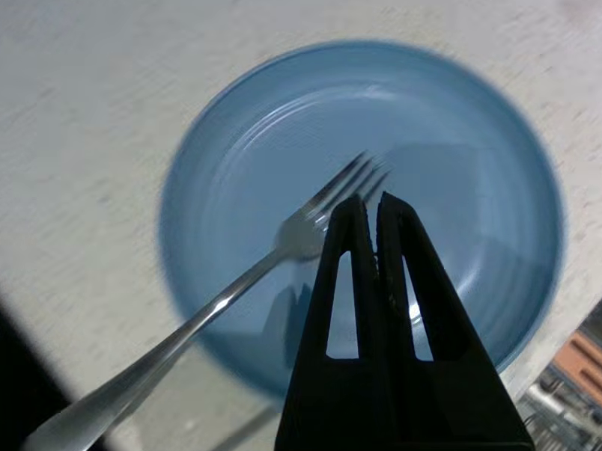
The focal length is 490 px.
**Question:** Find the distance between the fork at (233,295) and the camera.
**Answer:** Somewhere near 251 mm.

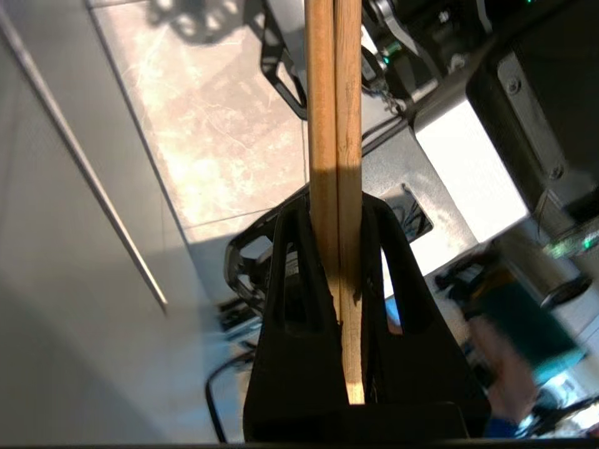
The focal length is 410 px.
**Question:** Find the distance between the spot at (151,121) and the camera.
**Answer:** Somewhere near 925 mm.

